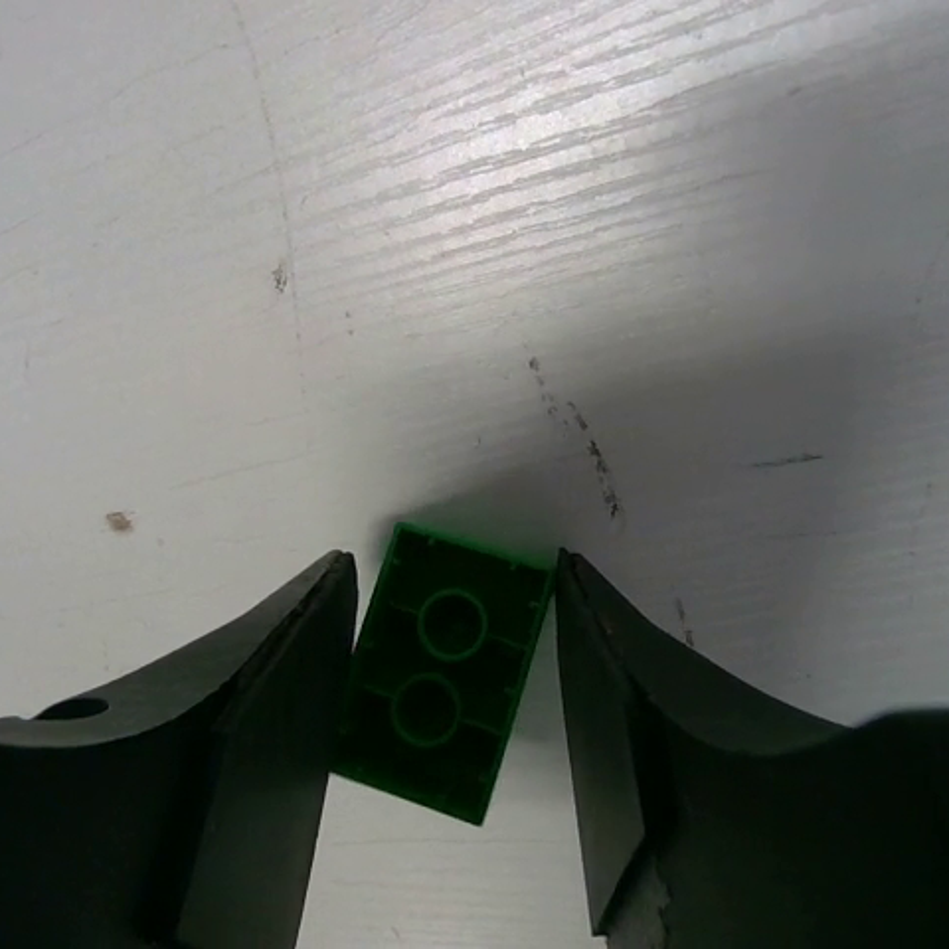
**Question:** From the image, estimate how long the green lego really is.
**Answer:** Roughly 4.5 centimetres

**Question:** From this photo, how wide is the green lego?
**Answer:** Roughly 3.0 centimetres

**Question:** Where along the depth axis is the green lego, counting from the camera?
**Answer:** Roughly 13.9 centimetres

